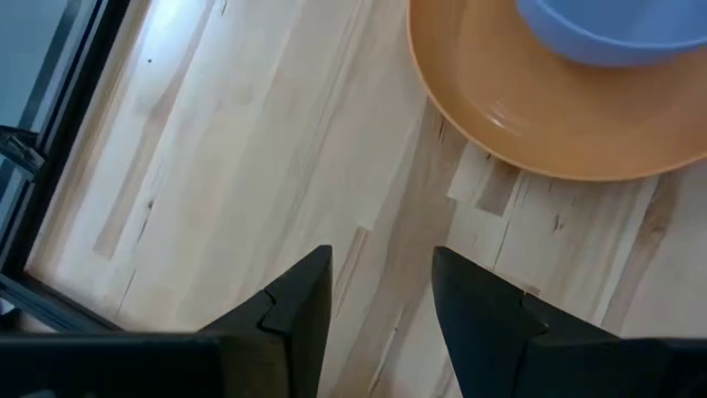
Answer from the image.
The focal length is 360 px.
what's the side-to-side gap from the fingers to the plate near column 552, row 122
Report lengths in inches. 5.3 in right
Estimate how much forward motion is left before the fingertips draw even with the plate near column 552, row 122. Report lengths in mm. Around 169 mm
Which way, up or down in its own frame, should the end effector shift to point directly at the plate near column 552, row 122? Up
